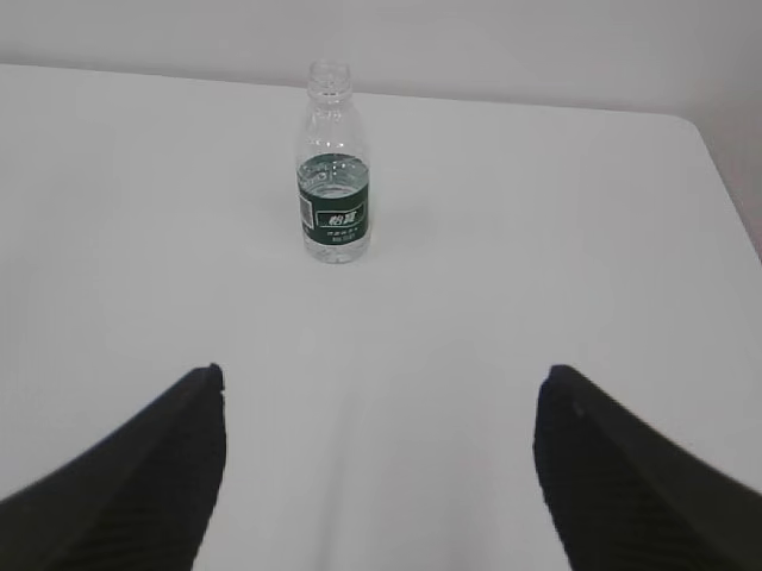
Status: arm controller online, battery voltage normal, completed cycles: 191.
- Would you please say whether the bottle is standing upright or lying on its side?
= The bottle is standing upright.
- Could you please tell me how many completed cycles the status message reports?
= 191 cycles
- how wide would u say the bottle at (331,164) is
Use cm.
= 5.7
- depth of the bottle at (331,164)
Use cm.
= 45.5
- How long is the bottle at (331,164) physically in cm?
= 17.3
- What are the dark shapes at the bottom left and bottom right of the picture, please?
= They appear to be the two fingers of the gripper.
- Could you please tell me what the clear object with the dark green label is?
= It is a clear plastic bottle.
